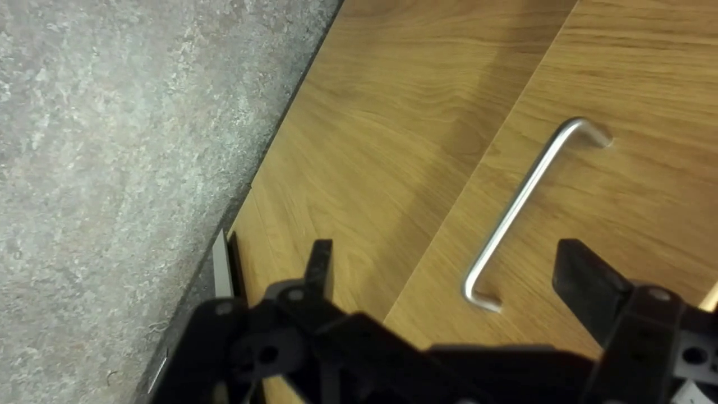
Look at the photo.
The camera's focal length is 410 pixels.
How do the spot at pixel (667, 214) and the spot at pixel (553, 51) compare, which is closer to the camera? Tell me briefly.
Pretty sure it's the spot at pixel (667, 214).

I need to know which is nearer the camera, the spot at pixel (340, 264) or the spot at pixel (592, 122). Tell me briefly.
The spot at pixel (592, 122) is nearer the lens.

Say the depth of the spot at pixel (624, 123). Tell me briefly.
Depth: 20.6 centimetres.

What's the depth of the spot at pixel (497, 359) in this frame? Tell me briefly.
Depth: 9.3 centimetres.

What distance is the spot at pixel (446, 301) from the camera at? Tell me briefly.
About 26.9 centimetres from the camera.

